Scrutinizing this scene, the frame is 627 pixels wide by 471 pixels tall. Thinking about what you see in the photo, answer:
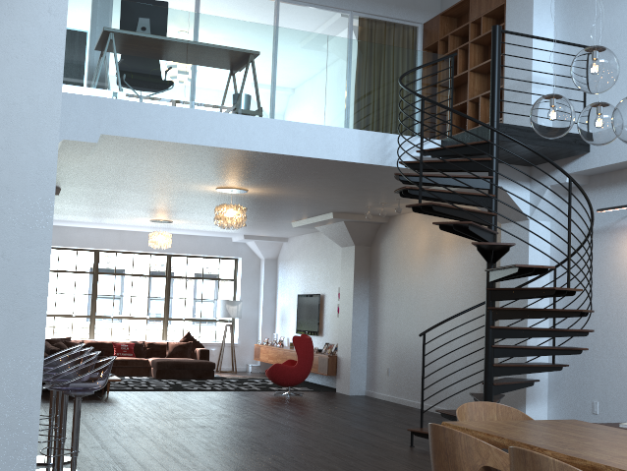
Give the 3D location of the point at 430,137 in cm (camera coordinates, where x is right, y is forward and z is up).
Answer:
(132, 975, 111)

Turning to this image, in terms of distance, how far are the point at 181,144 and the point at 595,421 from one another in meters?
5.23

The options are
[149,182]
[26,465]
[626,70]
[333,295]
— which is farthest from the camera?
[333,295]

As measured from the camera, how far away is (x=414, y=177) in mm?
8719

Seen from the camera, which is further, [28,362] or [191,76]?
[191,76]

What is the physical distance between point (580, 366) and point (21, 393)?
24.8 feet

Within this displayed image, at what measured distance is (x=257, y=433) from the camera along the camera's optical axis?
9.83 m

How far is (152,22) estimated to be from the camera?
8.74 meters

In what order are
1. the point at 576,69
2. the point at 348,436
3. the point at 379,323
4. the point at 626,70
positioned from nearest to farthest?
1. the point at 576,69
2. the point at 626,70
3. the point at 348,436
4. the point at 379,323

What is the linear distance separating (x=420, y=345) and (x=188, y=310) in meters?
8.03

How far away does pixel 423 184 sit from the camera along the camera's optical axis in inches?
352

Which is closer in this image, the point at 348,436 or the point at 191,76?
the point at 191,76

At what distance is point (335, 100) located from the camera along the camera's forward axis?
938cm

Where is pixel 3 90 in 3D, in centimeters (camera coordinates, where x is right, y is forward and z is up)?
(-111, 319, 52)

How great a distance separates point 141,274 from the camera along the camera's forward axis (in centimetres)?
1949

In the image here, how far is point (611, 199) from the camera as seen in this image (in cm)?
918

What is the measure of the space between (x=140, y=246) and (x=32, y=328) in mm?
16221

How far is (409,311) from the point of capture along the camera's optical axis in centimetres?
1349

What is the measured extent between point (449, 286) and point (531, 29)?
385 centimetres

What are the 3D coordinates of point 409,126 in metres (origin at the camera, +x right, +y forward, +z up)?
(1.07, 9.67, 1.22)

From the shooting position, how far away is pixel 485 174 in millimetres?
9913

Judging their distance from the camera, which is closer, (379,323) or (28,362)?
(28,362)

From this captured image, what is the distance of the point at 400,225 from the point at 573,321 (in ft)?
15.5
